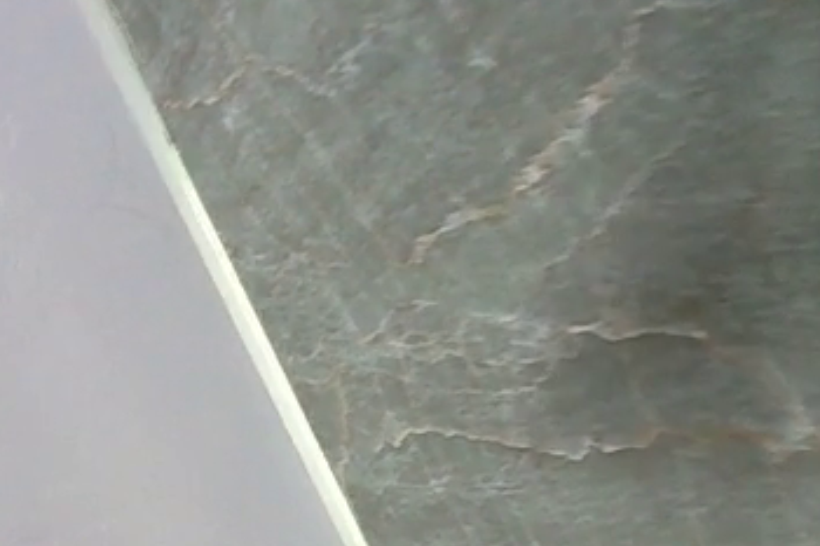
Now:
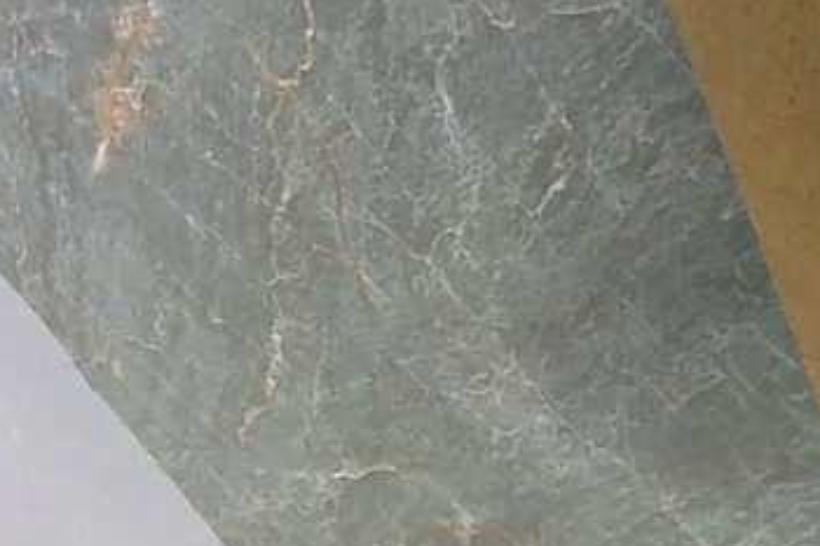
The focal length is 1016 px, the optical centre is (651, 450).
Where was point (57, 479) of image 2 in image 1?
[38, 263]
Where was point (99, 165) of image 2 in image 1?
out of view
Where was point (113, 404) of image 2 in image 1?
[196, 170]
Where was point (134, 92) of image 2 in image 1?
out of view
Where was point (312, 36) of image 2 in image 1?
out of view
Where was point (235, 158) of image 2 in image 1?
out of view
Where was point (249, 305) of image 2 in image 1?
[564, 46]
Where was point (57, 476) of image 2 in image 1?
[39, 260]
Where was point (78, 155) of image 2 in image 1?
out of view
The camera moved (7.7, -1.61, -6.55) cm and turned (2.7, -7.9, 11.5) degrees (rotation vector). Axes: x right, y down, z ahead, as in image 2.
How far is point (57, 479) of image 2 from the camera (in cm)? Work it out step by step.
In image 1: (38, 263)
Lens distortion: small
With the camera's turn undone = (38, 263) rotated by (-2.7, 7.9, -11.5) degrees = (199, 426)
Parallax in x = 199 − 57 = 142 px
Pixels from centre = 199 − 651 = -452 px
Depth = (focal length × move right − pixels from centre × move ahead) ÷ parallax = (1016 × 7.7 − (-452) × (-6.55)) ÷ 142 = (7823.2 − 2960.6) ÷ 142 = 4862.6 ÷ 142 = 34.2 cm
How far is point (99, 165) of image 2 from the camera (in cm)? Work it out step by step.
In image 1: out of view, so can't triangulate
Depth ≈ 19.9 cm
